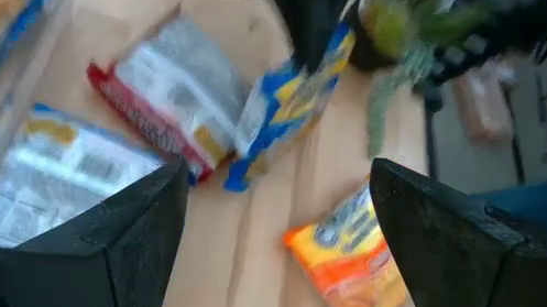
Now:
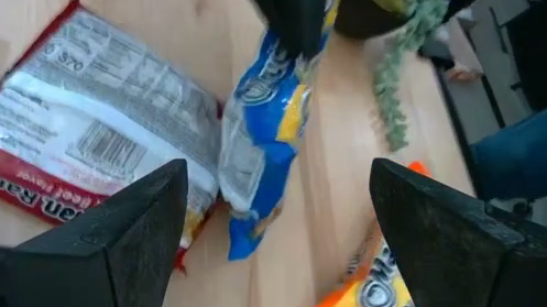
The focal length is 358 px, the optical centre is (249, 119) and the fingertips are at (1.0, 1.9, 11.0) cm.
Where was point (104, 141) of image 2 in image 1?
[180, 95]
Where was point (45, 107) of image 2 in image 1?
[153, 68]
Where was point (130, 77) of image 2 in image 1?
[202, 61]
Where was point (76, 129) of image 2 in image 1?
[167, 84]
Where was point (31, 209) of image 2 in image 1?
[133, 125]
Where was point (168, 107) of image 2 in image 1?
[221, 83]
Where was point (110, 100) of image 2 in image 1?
[189, 72]
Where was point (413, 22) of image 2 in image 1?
[404, 66]
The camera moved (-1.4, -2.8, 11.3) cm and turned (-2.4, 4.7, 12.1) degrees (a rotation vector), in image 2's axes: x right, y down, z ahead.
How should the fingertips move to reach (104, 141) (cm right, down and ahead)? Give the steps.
Match in image 1: (180, 95)
Lens distortion: small
With the camera's turn undone = (180, 95) rotated by (2.4, -4.7, -12.1) degrees = (144, 98)
Parallax in y = 98 - 141 = -43 px
Pixels from centre = 98 - 119 = -21 px
Depth = (focal length × move down - pixels from centre × move ahead) / parallax = (358 × (-2.8) - (-21) × 11.3) / (-43) = (-1002.4 - (-237.3)) / (-43) = -765.1 / (-43) = 17.8 cm
Right of the camera = (x - centre x) × depth / focal length = (104 - 249) × 17.8 / 358 = -7.2 cm
Down from the camera = (y - centre y) × depth / focal length = (141 - 119) × 17.8 / 358 = 1.1 cm
Offset = (right, down, depth) - fingertips = (-7.2, 1.1, 17.8) - (1.0, 1.9, 11.0) = (-8.2, -0.8, 6.8) cm
Between the fingers? no
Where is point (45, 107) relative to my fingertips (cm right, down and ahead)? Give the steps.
Match in image 1: (153, 68)
Lens distortion: small
With the camera's turn undone = (153, 68) rotated by (2.4, -4.7, -12.1) degrees = (110, 76)
Parallax in x = 110 - 45 = 65 px
Pixels from centre = 110 - 249 = -139 px
Depth = (focal length × move right - pixels from centre × move ahead) / parallax = (358 × (-1.4) - (-139) × 11.3) / 65 = (-501.2 - (-1570.7)) / 65 = 1069.5 / 65 = 16.5 cm
Right of the camera = (x - centre x) × depth / focal length = (45 - 249) × 16.5 / 358 = -9.4 cm
Down from the camera = (y - centre y) × depth / focal length = (107 - 119) × 16.5 / 358 = -0.6 cm
Offset = (right, down, depth) - fingertips = (-9.4, -0.6, 16.5) - (1.0, 1.9, 11.0) = (-10.4, -2.5, 5.5) cm
Between the fingers? no
